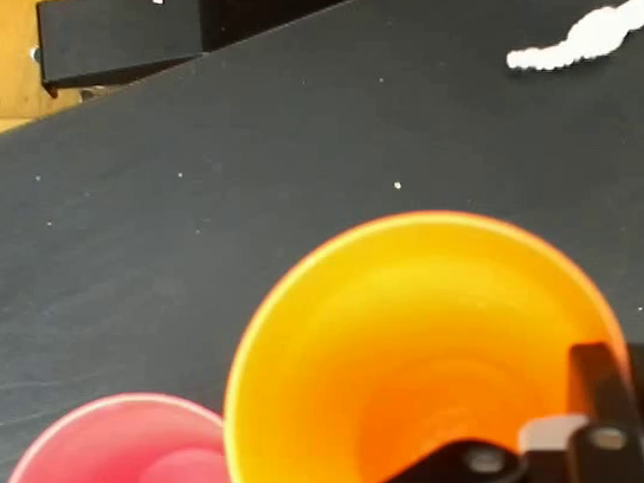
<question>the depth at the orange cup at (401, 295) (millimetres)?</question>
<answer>194 mm.</answer>
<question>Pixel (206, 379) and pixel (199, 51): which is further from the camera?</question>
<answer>Pixel (199, 51).</answer>
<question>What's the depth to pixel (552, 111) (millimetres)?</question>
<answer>377 mm.</answer>
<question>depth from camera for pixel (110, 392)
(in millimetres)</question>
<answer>353 mm.</answer>
